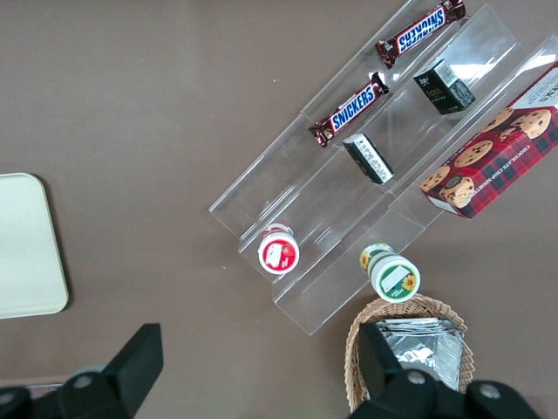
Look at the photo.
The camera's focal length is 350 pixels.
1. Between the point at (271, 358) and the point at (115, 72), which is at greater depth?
the point at (271, 358)
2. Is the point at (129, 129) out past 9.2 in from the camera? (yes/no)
yes
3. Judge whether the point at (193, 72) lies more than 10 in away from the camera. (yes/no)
yes
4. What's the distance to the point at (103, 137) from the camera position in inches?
about 22.9 in
